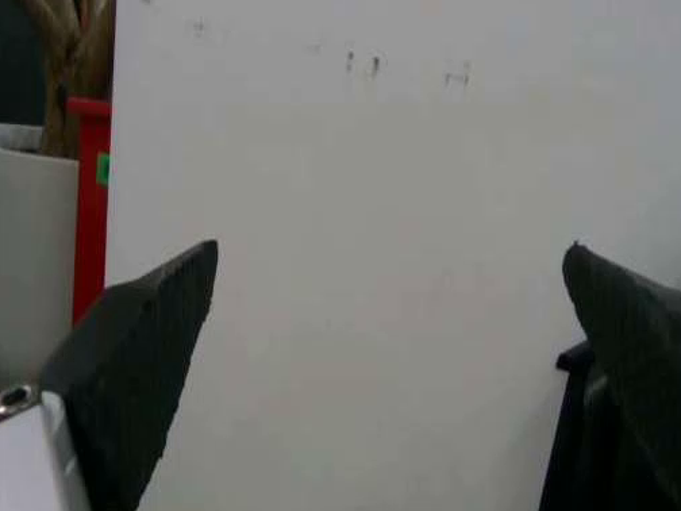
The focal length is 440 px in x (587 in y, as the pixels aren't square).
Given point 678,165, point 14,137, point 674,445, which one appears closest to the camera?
point 674,445

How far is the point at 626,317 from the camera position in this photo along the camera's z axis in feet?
0.310

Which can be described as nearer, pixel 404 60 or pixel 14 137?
pixel 404 60

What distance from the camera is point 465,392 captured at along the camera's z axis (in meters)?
0.531

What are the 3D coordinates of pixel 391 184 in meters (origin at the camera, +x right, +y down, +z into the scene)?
(0.061, -0.063, 0.516)

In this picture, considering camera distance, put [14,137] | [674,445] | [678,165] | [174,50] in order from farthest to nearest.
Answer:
[14,137], [174,50], [678,165], [674,445]

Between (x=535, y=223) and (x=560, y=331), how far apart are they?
0.100 m

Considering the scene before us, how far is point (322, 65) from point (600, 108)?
312 millimetres

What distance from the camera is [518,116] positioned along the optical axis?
1.581ft

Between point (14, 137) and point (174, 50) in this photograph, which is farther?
point (14, 137)

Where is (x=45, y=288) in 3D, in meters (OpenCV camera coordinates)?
(-0.561, 0.047, 0.842)

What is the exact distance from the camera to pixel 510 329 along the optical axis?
51.2 centimetres

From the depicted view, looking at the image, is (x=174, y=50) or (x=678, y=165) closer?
(x=678, y=165)

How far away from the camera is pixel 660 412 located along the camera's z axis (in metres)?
0.085

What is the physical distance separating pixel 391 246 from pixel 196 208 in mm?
250

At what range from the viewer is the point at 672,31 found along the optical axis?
1.459 ft

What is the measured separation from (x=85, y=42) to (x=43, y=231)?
0.317 meters

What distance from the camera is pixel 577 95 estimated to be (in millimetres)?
469

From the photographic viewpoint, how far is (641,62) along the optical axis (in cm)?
45.3

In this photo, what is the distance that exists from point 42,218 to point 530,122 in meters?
0.831

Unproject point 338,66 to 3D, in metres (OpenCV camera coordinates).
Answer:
(-0.002, -0.165, 0.510)

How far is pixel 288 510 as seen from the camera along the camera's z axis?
59.5 centimetres

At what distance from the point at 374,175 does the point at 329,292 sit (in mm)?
123
